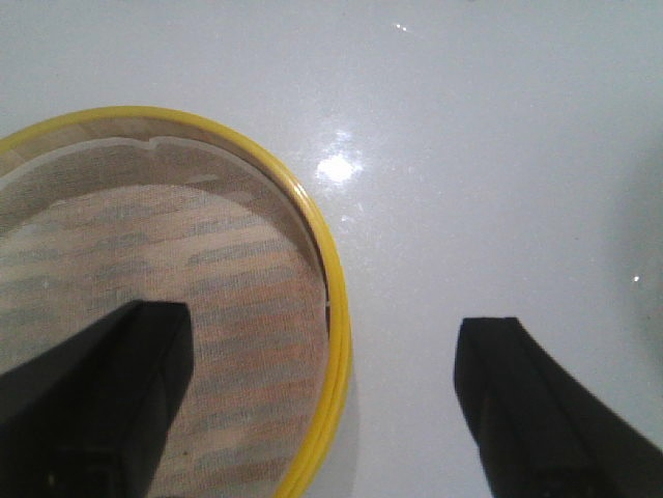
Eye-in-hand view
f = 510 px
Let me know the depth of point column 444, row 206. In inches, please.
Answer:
11.9 inches
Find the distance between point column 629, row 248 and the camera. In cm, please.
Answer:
28.6 centimeters
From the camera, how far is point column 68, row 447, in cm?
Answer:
7.4 centimeters
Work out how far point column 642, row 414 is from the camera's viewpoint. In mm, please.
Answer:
253 millimeters
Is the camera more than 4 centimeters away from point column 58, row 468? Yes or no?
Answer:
Yes
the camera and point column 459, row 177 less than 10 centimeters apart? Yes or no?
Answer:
No
